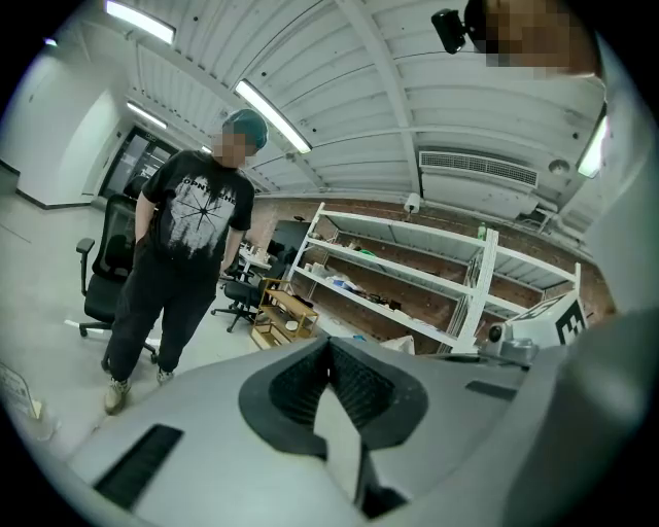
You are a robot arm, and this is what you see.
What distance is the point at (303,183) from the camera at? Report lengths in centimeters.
Around 363.9 centimeters.
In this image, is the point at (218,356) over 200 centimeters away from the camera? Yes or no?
No.
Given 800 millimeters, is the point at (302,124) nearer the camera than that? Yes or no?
No.
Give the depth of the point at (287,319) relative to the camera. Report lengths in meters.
Around 1.653 meters.
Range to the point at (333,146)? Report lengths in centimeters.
Around 208.2 centimeters.
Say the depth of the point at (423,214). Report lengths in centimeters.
Around 195.3 centimeters.
